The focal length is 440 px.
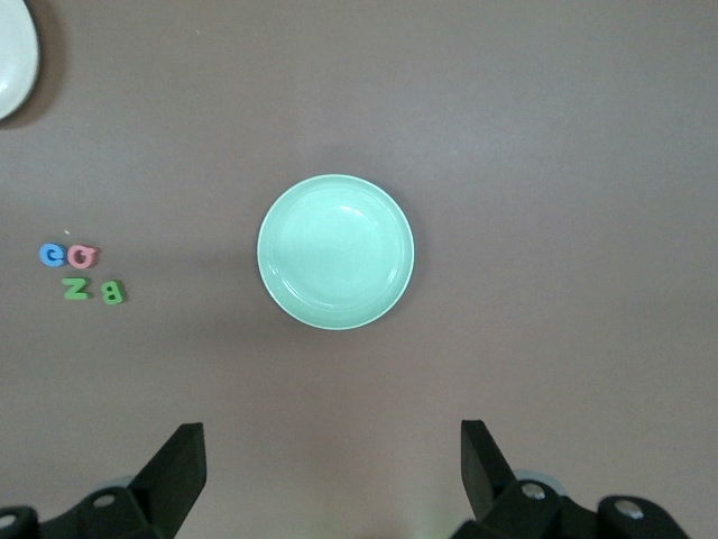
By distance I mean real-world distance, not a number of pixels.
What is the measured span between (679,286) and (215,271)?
2.022 ft

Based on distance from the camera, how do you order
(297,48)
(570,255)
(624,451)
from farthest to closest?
(624,451) → (570,255) → (297,48)

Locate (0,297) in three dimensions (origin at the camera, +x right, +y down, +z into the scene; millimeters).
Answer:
(-501, 36, 597)

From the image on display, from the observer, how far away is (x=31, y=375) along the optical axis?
61.7 cm

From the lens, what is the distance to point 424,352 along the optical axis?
0.595 metres

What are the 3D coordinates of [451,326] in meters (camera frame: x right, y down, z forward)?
(0.122, 0.074, 0.587)

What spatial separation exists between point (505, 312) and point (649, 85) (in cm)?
32.8

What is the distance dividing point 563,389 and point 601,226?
0.747ft

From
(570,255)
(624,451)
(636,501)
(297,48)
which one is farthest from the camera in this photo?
(624,451)

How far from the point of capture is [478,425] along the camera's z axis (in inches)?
5.46

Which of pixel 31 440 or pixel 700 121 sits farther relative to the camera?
pixel 31 440

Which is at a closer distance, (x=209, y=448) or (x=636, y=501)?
(x=636, y=501)

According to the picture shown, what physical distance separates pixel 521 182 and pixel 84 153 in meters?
0.563

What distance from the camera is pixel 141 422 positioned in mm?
625

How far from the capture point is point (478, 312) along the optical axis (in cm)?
58.3

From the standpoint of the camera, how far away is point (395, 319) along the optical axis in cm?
58.7

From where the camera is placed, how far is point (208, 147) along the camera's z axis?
55.2 centimetres

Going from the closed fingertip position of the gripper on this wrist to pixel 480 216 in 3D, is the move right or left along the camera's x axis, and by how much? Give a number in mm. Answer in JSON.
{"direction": "right", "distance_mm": 164}

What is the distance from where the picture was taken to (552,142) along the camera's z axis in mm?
540

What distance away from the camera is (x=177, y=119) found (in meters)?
0.547

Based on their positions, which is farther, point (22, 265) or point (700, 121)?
point (22, 265)

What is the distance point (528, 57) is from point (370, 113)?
0.665 feet

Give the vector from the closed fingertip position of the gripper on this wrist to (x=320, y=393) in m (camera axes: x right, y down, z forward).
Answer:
(-0.047, 0.112, 0.446)

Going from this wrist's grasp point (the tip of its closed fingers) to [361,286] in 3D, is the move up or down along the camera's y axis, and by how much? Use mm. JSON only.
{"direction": "up", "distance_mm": 39}

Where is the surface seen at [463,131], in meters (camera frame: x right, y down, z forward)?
(0.128, -0.174, 0.541)

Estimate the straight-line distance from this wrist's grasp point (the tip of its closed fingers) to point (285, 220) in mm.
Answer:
422

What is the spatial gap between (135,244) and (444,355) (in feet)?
1.457
